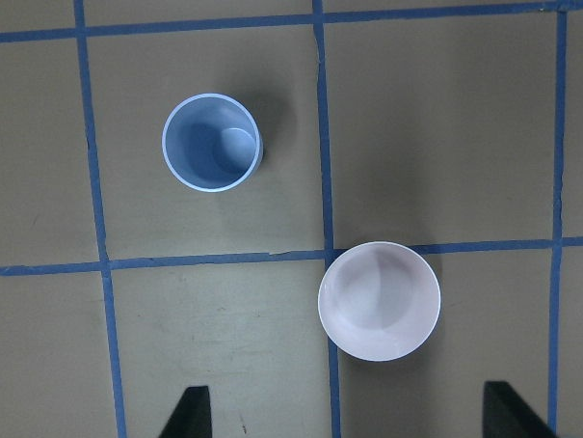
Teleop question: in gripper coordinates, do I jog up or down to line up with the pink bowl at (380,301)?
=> Down.
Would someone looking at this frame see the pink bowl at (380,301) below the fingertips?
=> No.
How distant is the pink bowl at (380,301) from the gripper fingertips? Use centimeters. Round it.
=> Roughly 33 cm.
